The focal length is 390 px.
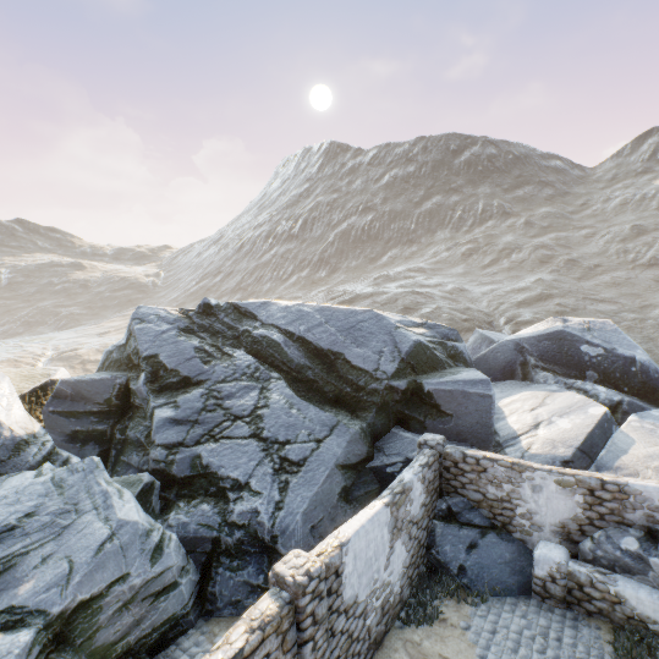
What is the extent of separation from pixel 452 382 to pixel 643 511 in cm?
602

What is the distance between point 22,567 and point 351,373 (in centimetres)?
971

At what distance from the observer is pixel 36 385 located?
15.5 metres

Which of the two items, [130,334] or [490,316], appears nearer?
[130,334]

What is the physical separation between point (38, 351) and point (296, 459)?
8109 centimetres

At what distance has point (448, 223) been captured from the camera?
76469mm

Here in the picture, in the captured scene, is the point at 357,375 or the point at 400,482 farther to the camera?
the point at 357,375

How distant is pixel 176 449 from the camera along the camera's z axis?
1137 centimetres

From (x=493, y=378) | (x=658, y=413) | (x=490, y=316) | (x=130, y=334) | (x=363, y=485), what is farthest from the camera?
(x=490, y=316)

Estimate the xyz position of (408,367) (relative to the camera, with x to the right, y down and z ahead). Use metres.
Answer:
(3.00, 1.43, 14.56)

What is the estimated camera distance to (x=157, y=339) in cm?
1520

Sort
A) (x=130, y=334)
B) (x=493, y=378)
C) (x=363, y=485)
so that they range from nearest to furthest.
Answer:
(x=363, y=485) → (x=130, y=334) → (x=493, y=378)

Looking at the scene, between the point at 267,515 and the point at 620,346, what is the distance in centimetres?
1602

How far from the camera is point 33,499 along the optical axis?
30.3 ft

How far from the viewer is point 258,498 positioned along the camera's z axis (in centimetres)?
1001

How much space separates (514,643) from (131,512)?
881cm

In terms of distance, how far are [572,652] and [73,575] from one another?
10021 mm

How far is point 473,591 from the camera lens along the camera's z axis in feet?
30.9

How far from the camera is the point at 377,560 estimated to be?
818 centimetres

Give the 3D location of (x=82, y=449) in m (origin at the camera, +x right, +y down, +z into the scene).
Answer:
(-9.11, 4.44, 14.87)

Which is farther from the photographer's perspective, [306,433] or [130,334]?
[130,334]

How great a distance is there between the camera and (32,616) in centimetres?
685

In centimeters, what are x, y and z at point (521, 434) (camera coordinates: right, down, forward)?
(651, 356, 1295)
